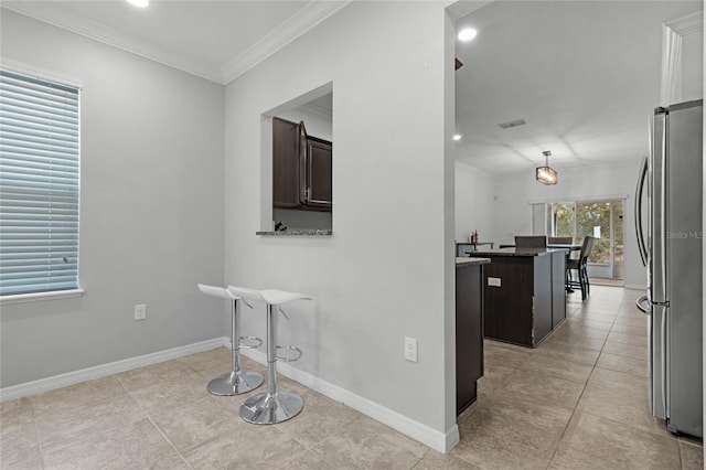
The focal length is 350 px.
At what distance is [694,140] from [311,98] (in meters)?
2.31

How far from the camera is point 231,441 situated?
1.83 meters

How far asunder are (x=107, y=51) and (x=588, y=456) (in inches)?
162

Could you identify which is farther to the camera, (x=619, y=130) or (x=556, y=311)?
(x=619, y=130)

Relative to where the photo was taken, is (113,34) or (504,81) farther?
(504,81)

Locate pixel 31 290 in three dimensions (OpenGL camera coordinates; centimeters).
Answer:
(-223, -39, -242)

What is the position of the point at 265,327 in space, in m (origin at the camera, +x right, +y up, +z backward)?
(-0.75, -0.79, -3.00)

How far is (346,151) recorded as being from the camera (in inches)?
88.6

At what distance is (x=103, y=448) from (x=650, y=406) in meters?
3.03

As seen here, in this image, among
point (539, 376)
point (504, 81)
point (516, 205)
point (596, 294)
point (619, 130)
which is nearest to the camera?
point (539, 376)

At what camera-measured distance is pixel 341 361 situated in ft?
7.52

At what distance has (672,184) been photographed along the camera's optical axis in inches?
73.0

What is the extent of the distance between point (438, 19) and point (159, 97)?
7.98 ft

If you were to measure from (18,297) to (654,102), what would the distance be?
6.27 meters

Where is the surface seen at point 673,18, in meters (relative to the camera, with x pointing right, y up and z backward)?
(2.27, 1.53, -2.47)

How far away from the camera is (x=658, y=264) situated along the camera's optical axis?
1.92 meters

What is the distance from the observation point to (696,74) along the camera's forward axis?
2.38 metres

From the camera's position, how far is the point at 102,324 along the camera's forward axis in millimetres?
2707

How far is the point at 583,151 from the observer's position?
258 inches

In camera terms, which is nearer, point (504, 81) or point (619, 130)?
point (504, 81)

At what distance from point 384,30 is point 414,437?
7.50 feet

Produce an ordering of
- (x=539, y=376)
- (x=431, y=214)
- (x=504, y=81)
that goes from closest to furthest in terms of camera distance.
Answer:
(x=431, y=214)
(x=539, y=376)
(x=504, y=81)

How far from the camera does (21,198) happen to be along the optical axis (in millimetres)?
2383
